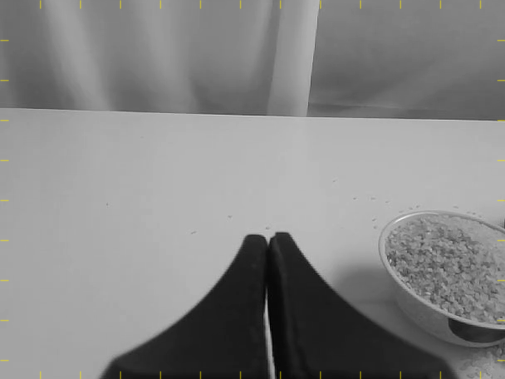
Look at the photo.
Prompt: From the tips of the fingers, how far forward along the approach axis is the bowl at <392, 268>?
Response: Around 6.5 inches.

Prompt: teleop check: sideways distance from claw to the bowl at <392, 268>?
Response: Right by 3.7 inches.

